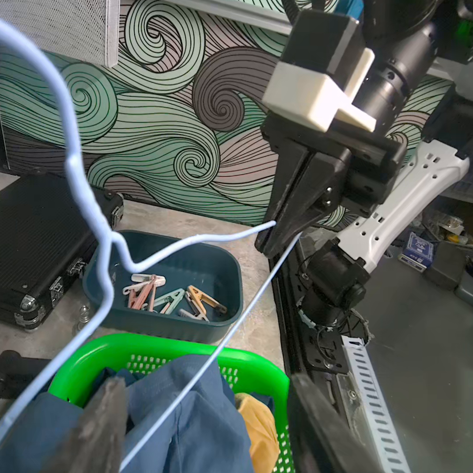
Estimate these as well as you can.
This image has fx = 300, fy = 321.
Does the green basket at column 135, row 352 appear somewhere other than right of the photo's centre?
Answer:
Yes.
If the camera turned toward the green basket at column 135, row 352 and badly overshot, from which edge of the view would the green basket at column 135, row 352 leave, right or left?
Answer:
Right.
